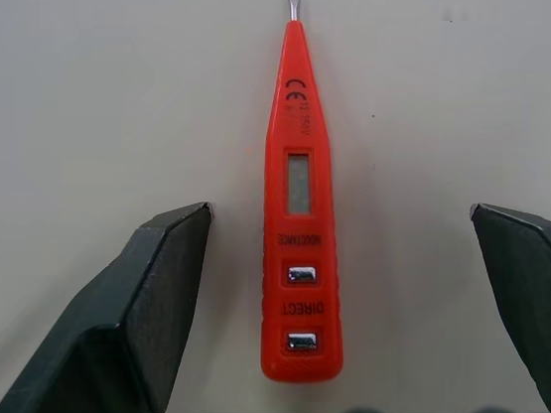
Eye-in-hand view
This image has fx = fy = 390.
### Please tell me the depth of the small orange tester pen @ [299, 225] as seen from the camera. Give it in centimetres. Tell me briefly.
Looking through the camera, the small orange tester pen @ [299, 225] is about 9.4 cm away.

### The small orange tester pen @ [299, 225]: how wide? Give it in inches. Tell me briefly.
Side to side, the width of the small orange tester pen @ [299, 225] is about 0.7 in.

